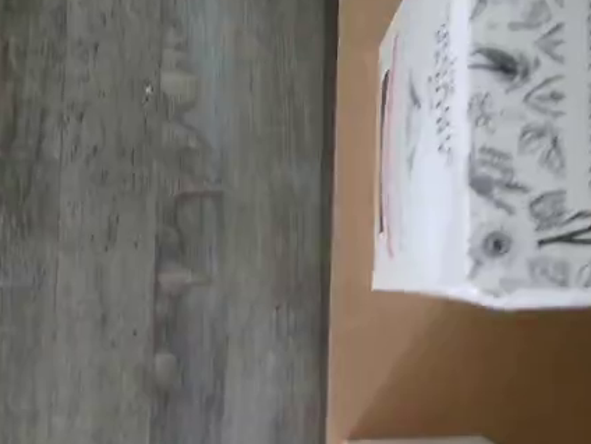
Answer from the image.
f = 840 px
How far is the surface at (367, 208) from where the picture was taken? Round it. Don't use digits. Forty-one centimetres
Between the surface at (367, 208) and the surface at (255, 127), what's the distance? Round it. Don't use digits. Ten centimetres
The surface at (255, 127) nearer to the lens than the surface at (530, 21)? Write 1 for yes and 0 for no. 0
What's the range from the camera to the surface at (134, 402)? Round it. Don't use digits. Forty-six centimetres
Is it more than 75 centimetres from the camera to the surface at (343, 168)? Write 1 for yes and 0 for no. 0
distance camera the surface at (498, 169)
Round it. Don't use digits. Twenty-two centimetres
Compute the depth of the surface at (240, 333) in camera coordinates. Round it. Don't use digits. Forty-seven centimetres
